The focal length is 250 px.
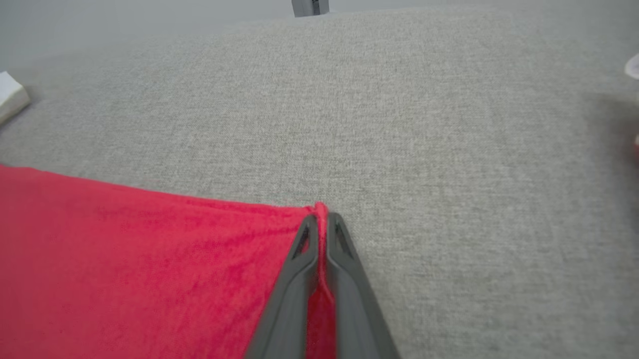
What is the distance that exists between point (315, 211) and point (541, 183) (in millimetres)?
93

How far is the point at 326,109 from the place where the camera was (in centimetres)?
13.6

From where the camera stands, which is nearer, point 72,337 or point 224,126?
point 72,337

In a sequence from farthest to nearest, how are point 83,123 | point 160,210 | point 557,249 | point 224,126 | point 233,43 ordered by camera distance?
point 233,43, point 83,123, point 224,126, point 160,210, point 557,249

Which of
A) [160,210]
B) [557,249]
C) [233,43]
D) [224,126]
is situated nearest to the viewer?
[557,249]

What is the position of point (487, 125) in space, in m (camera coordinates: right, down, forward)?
(0.081, -0.035, 0.116)

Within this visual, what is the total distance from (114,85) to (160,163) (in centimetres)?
11.4

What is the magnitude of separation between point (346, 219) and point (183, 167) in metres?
0.088

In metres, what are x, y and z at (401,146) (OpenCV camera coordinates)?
(0.039, -0.025, 0.116)

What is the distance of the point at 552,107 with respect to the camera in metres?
0.117

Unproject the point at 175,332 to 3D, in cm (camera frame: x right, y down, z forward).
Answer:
(-5.1, 4.7, 8.6)

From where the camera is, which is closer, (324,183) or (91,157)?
(324,183)

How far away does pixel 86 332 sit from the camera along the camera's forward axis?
8.9cm

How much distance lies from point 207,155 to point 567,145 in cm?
17.0

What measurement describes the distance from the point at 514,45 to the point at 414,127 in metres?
0.102

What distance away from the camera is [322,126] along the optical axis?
0.129 meters

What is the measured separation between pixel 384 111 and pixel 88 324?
0.160 m

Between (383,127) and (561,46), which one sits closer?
(383,127)

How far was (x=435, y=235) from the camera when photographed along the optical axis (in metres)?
0.092

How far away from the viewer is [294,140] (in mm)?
126

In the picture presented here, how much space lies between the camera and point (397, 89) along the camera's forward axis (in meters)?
0.137

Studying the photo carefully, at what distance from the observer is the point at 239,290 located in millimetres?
91

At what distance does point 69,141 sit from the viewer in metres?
0.152
